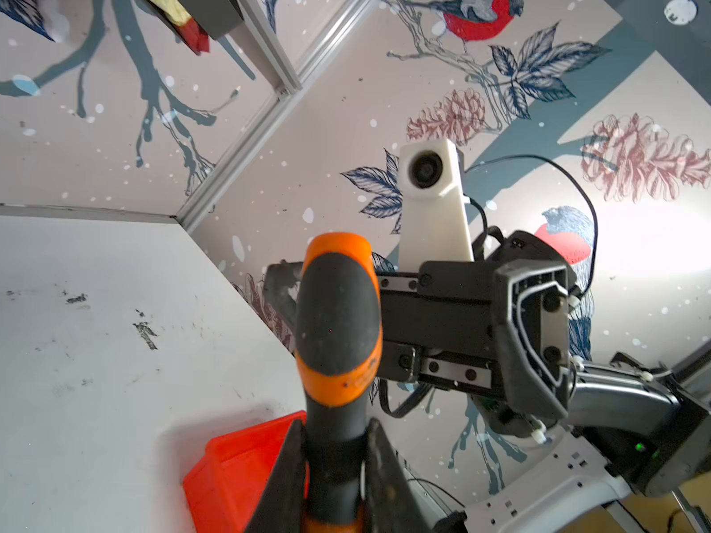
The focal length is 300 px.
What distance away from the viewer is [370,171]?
2.276 feet

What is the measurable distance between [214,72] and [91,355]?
47.1 cm

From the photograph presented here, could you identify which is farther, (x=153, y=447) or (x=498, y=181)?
(x=498, y=181)

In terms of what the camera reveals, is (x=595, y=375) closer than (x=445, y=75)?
Yes

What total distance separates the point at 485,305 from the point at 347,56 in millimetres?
695

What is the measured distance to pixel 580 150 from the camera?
25.13 inches

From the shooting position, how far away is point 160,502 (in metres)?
0.288

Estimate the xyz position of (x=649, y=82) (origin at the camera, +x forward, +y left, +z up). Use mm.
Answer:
(612, -561, 331)

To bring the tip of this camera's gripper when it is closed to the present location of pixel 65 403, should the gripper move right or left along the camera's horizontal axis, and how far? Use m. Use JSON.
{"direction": "left", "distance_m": 0.280}

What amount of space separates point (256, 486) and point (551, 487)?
0.376 m

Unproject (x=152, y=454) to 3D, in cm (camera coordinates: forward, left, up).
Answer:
(31.3, 22.2, -19.1)

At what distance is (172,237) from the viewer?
0.620 metres

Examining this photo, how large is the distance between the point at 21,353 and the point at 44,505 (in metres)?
0.138

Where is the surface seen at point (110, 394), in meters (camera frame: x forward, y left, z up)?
(0.317, 0.275, -0.134)

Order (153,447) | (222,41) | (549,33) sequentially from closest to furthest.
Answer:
(153,447)
(222,41)
(549,33)

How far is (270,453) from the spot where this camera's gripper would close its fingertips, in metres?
0.412

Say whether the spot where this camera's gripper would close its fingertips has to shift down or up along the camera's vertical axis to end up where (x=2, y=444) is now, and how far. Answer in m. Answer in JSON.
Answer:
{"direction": "down", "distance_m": 0.088}

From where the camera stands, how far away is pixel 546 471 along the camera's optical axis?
0.418 meters

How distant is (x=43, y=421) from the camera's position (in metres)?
0.255

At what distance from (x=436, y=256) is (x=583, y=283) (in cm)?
62.8

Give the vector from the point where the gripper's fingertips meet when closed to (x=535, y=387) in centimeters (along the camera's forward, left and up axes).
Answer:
(2.4, -7.5, 0.7)

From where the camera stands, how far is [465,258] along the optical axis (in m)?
0.191

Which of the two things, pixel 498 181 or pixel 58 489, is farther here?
pixel 498 181

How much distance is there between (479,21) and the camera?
636mm

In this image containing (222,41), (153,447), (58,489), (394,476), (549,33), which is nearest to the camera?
(394,476)

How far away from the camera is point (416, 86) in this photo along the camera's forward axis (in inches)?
26.12

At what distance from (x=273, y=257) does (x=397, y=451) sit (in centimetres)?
54.4
